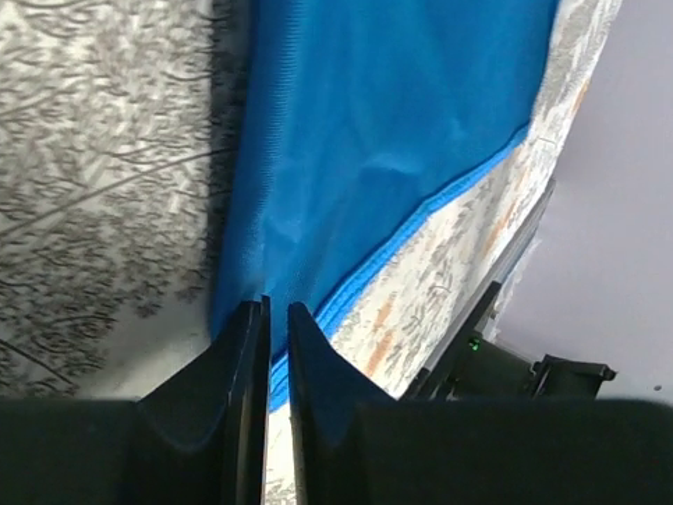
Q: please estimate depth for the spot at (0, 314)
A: 8.4 centimetres
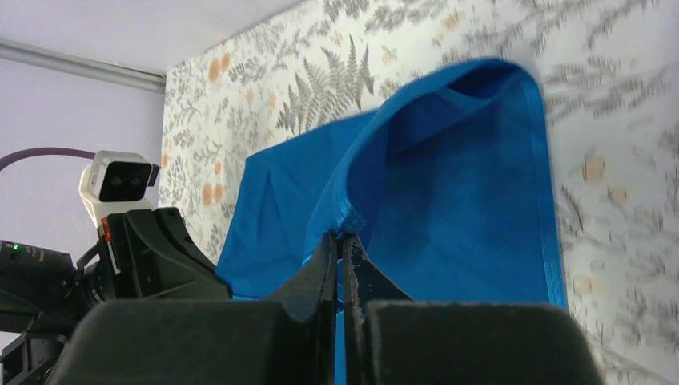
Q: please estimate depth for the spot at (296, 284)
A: 8.9 centimetres
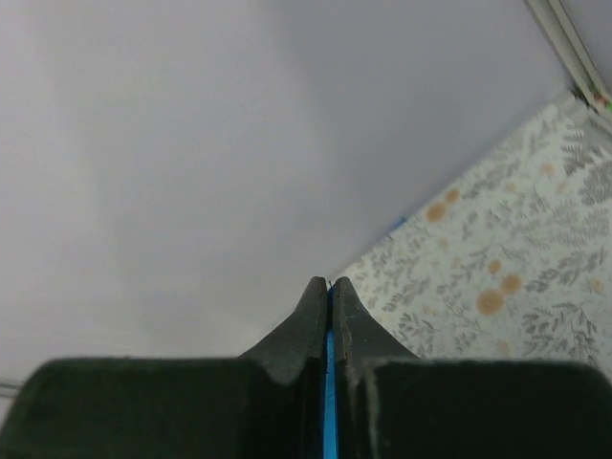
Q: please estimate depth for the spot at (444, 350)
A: 60.5 centimetres
